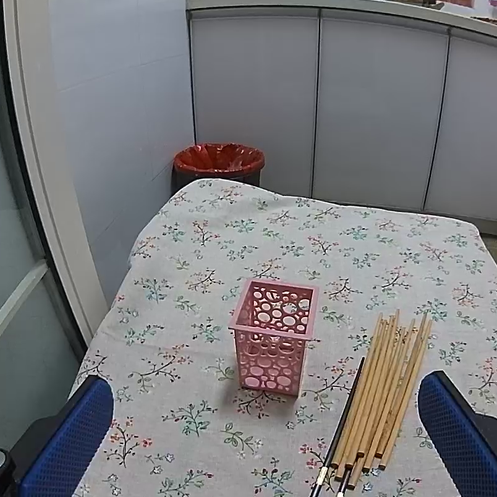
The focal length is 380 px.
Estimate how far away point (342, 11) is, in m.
0.90
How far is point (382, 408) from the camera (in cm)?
37.5
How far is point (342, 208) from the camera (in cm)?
72.7
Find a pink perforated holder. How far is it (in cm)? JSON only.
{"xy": [274, 354], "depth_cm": 36.5}
